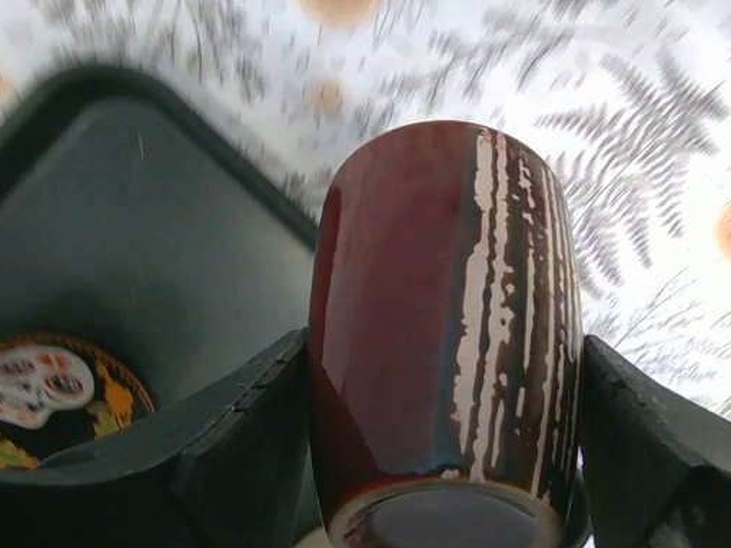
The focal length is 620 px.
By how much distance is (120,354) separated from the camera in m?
0.318

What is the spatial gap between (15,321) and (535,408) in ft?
0.939

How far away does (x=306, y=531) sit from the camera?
34.6 centimetres

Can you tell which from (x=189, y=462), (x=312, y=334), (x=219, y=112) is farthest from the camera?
(x=219, y=112)

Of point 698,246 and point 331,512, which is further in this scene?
point 698,246

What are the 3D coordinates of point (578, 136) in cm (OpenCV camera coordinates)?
(10.4, -6.7, 28.7)

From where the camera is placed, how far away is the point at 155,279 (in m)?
0.308

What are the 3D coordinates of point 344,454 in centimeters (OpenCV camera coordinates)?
(-0.3, 3.0, 10.5)

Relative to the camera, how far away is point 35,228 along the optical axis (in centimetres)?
30.2

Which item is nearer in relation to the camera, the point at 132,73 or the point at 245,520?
the point at 245,520

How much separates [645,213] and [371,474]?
25.1 centimetres

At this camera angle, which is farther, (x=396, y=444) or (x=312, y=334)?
(x=312, y=334)

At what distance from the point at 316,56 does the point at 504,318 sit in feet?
0.679

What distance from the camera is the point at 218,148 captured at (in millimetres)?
276

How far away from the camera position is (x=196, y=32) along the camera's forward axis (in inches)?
10.96

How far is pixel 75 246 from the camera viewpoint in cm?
30.4

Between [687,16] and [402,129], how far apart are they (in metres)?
0.212

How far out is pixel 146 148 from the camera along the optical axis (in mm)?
291

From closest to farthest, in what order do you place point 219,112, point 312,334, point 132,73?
point 312,334 → point 132,73 → point 219,112

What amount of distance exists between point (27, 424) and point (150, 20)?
17.1cm

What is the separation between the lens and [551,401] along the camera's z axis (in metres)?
0.106

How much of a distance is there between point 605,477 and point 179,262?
0.239 meters

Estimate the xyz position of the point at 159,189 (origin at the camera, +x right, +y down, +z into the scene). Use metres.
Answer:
(-0.092, -0.039, 0.296)
